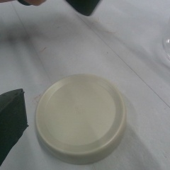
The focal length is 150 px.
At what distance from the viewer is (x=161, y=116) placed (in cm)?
14.6

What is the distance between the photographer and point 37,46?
22.8cm

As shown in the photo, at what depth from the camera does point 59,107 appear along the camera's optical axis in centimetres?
14.1

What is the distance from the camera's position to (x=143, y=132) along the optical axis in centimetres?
13.9

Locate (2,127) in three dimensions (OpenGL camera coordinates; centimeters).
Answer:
(-3.5, -1.8, -6.6)

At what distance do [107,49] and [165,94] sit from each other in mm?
95

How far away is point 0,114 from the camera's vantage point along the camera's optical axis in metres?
0.064

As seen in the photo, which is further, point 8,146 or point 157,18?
point 157,18

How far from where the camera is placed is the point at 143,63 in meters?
0.190

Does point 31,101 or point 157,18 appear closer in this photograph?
point 31,101

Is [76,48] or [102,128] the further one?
[76,48]

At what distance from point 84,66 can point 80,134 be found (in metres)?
0.096

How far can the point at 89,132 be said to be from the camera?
124 mm

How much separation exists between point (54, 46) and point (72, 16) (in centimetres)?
8.3

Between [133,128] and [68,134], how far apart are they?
0.060 meters

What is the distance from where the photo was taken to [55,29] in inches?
9.89

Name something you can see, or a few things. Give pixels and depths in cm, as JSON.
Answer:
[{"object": "lid", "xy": [102, 127], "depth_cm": 12.6}]

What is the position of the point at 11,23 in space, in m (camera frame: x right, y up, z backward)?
(-0.131, 0.110, -0.273)
